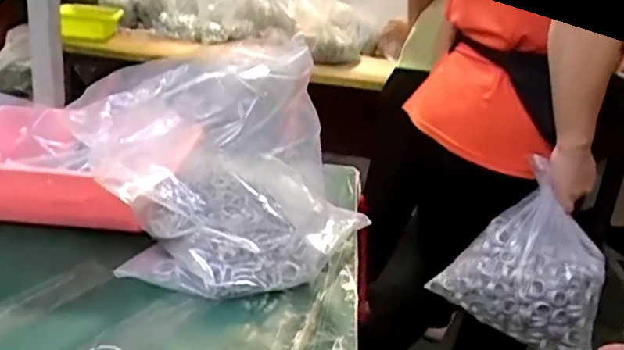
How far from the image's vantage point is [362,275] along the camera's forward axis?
67.45 inches

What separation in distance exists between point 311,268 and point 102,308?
0.196 m

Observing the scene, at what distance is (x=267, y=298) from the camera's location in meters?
0.557

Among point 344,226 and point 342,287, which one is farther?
point 344,226

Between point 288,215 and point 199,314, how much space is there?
164 millimetres

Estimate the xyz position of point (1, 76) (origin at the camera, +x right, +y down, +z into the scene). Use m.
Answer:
(-0.893, -0.284, 1.685)

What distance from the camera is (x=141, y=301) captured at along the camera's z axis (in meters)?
0.534

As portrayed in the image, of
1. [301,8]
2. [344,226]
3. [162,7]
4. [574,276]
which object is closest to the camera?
[344,226]

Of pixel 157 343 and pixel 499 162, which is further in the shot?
pixel 499 162

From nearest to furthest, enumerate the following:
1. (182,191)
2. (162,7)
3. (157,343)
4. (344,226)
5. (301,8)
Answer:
(157,343) < (182,191) < (344,226) < (301,8) < (162,7)

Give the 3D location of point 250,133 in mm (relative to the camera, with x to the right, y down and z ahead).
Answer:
(-62, -42, 593)

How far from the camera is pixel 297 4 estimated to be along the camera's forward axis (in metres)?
1.564

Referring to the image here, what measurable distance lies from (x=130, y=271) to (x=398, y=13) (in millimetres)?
877

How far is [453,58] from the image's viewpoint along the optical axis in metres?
0.910

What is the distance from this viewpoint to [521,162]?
84.9 cm

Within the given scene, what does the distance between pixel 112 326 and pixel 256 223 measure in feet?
0.545

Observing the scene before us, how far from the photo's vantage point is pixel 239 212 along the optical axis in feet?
1.930

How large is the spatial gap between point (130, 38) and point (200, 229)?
4.195 ft

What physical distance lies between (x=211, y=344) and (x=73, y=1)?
5.144 feet

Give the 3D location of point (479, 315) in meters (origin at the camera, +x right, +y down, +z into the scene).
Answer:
(0.244, 0.204, 0.854)

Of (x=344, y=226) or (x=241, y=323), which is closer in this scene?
(x=241, y=323)

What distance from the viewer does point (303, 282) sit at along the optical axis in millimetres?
575

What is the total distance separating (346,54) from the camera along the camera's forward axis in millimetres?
1476
